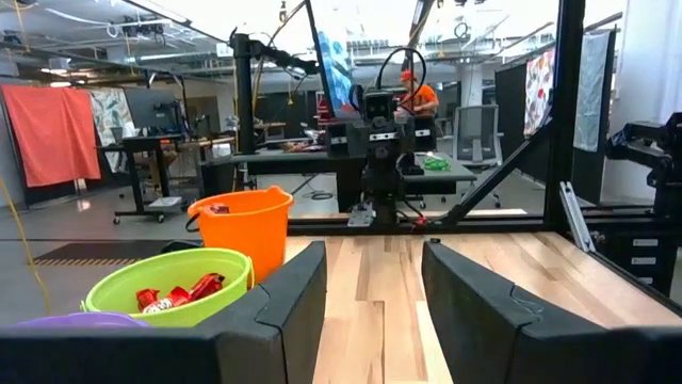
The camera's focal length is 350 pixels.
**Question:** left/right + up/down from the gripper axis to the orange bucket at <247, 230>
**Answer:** It's 152 mm left and 165 mm down.

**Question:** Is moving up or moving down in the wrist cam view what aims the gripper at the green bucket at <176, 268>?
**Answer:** Down, toward the green bucket at <176, 268>.

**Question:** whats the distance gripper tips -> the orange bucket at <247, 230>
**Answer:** Roughly 423 mm.

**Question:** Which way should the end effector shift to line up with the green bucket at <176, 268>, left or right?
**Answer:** Looks like left.

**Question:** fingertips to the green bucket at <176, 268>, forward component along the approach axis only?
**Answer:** Estimated 253 mm.

